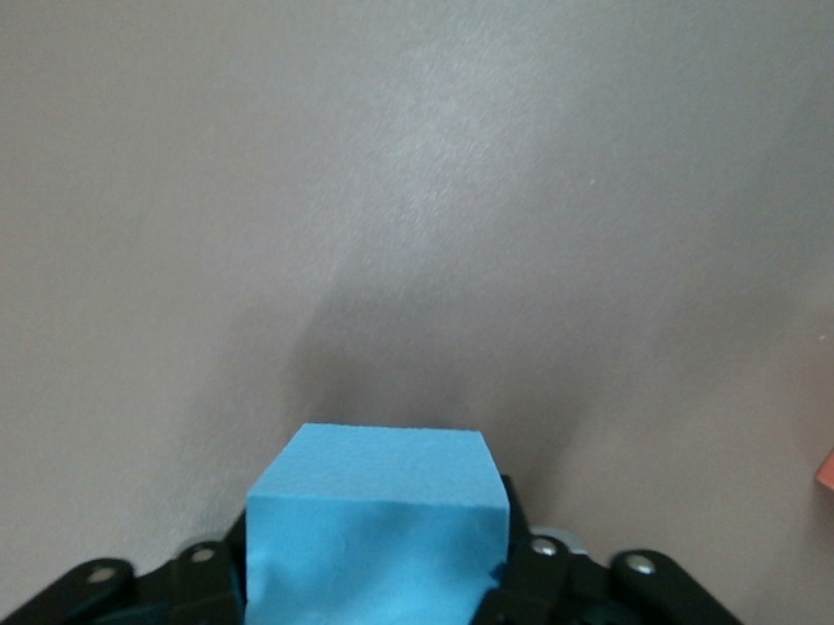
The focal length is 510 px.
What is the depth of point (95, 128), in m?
0.163
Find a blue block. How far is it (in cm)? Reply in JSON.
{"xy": [378, 526], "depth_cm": 11.2}
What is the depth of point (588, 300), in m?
0.167
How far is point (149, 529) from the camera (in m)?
0.170
